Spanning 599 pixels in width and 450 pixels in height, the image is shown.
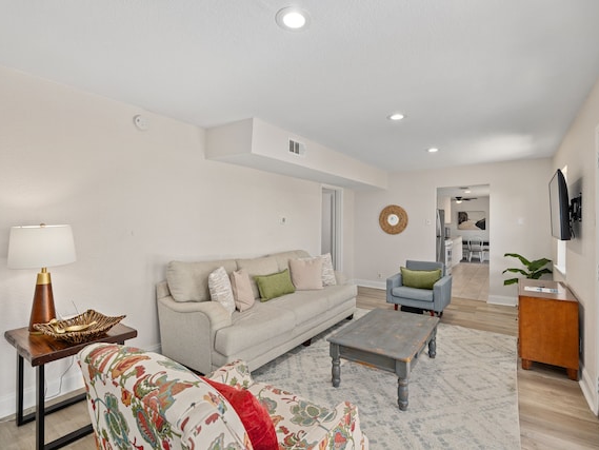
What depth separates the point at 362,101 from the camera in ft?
8.95

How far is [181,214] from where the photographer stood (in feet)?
11.0

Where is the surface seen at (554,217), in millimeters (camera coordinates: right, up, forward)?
(2598, 76, 3149)

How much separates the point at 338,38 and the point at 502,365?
314cm

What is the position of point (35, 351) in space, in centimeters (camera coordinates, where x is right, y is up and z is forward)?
(-150, -72, 186)

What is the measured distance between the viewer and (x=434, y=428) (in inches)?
80.8

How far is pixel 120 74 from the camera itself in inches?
91.2

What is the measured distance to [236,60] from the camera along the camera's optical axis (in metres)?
2.07

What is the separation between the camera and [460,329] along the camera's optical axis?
392 cm

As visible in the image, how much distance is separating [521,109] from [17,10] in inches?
143

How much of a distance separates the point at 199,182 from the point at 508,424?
3394mm

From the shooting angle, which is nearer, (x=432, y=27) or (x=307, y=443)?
(x=307, y=443)

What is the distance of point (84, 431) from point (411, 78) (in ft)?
10.5

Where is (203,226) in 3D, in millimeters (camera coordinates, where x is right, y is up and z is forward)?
(-1063, -11, 3572)

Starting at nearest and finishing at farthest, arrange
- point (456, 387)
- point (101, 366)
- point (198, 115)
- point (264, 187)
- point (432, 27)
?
point (101, 366), point (432, 27), point (456, 387), point (198, 115), point (264, 187)

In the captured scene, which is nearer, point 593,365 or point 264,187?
point 593,365

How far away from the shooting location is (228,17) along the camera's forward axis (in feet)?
5.38

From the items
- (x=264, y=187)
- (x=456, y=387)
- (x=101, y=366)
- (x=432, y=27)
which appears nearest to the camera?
(x=101, y=366)

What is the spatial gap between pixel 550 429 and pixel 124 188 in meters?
3.73

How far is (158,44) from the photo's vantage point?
6.28ft

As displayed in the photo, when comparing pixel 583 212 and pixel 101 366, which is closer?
pixel 101 366

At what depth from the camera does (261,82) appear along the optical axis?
239 centimetres

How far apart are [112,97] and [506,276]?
5915 mm
